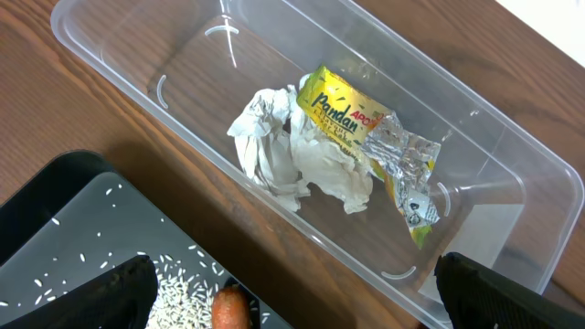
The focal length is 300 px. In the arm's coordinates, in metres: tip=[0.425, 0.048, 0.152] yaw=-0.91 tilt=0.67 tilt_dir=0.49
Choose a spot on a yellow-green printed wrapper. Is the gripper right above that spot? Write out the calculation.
Yellow-green printed wrapper: at (352, 113)
Spot straight below the gripper: (267, 242)
Offset right in the image ≈ 0.064 m
Offset up in the image ≈ 0.104 m
Image right, in the arm's axes = (cos(yaw), sin(yaw)) = (cos(-0.91), sin(-0.91)) = (0.614, -0.790)
Image up, in the arm's axes = (-sin(yaw), cos(yaw)) = (0.790, 0.614)
Move = offset right · image right + offset up · image up = 0.064 · (0.614, -0.790) + 0.104 · (0.790, 0.614) = (0.121, 0.013) m
Goal = tip + move = (0.425, 0.048) + (0.121, 0.013) = (0.546, 0.061) m
Length of the move = √(0.121² + 0.013²) = 0.122 m
Lined up (within 0.02 m)? 0.122 ≥ 0.02, so no
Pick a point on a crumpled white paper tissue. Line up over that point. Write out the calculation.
Crumpled white paper tissue: at (292, 155)
Spot straight below the gripper: (267, 242)
Offset right in the image ≈ 0.017 m
Offset up in the image ≈ 0.069 m
Image right, in the arm's axes = (cos(yaw), sin(yaw)) = (cos(-0.91), sin(-0.91)) = (0.614, -0.790)
Image up, in the arm's axes = (-sin(yaw), cos(yaw)) = (0.790, 0.614)
Move = offset right · image right + offset up · image up = 0.017 · (0.614, -0.790) + 0.069 · (0.790, 0.614) = (0.065, 0.029) m
Goal = tip + move = (0.425, 0.048) + (0.065, 0.029) = (0.490, 0.077) m
Length of the move = √(0.065² + 0.029²) = 0.071 m
Already lined up (within 0.02 m)? 0.071 ≥ 0.02, so no
